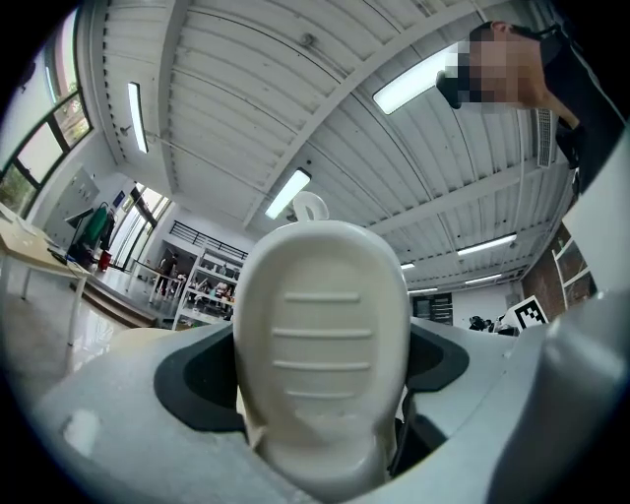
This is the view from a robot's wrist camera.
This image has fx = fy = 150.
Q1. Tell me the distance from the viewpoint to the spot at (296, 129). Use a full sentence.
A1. The spot at (296, 129) lies at roughly 52.6 inches from the camera.

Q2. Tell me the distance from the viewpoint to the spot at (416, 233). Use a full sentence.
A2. The spot at (416, 233) lies at roughly 100.0 inches from the camera.

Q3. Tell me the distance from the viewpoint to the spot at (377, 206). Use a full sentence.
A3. The spot at (377, 206) lies at roughly 86.0 inches from the camera.

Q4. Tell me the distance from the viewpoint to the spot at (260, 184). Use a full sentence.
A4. The spot at (260, 184) lies at roughly 85.9 inches from the camera.

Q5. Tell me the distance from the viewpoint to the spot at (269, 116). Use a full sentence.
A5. The spot at (269, 116) lies at roughly 48.3 inches from the camera.

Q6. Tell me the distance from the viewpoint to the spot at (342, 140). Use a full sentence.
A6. The spot at (342, 140) lies at roughly 55.0 inches from the camera.

